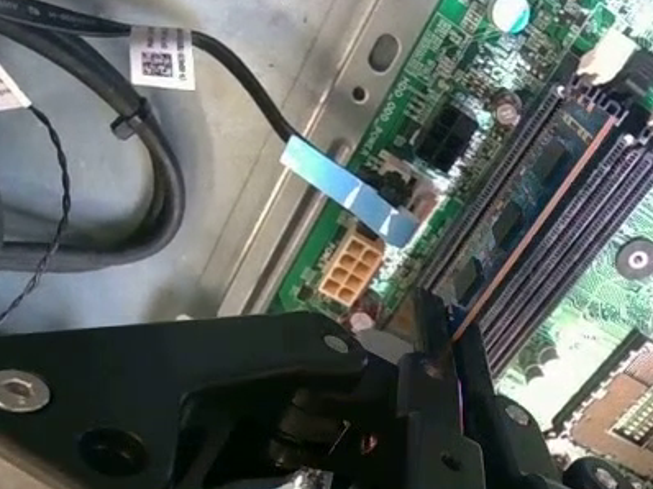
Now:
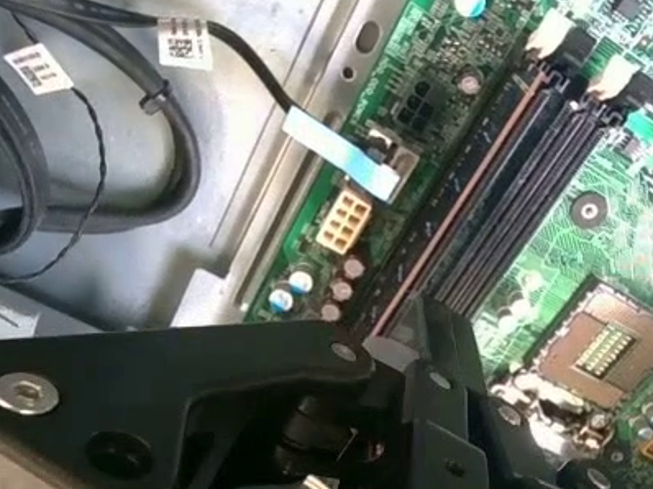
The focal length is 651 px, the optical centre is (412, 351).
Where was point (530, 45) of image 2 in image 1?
[583, 69]
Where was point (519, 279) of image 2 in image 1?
[552, 334]
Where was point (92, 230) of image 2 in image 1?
[58, 269]
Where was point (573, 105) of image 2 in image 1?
[628, 140]
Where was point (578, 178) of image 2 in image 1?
[627, 222]
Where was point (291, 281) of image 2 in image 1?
hidden
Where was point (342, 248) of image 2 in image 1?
[348, 299]
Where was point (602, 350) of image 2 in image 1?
[644, 413]
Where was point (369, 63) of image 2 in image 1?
[385, 83]
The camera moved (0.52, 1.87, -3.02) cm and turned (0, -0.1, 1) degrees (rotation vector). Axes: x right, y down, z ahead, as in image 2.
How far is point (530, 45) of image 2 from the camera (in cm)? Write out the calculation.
In image 1: (583, 69)
Lens distortion: small
Without the rotation = (583, 69) rotated by (0, 0.1, -1) degrees = (579, 66)
Parallax in x = 579 - 530 = 49 px
Pixels from centre = 579 - 412 = 167 px
Depth = (focal length * move right - pixels from centre * move ahead) / parallax = (651 * 0.52 - 167 * (-3.02)) / 49 = (338.52 - (-504.34)) / 49 = 842.86 / 49 = 17.2 cm
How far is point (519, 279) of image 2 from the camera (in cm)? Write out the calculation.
In image 1: (552, 334)
Lens distortion: small
Without the rotation = (552, 334) rotated by (0, 0.1, -1) degrees = (553, 332)
Parallax in y = 332 - 279 = 53 px
Pixels from centre = 332 - 351 = -19 px
Depth = (focal length * move down - pixels from centre * move ahead) / parallax = (651 * 1.87 - (-19) * (-3.02)) / 53 = (1217.37 - 57.38) / 53 = 1159.99 / 53 = 21.9 cm
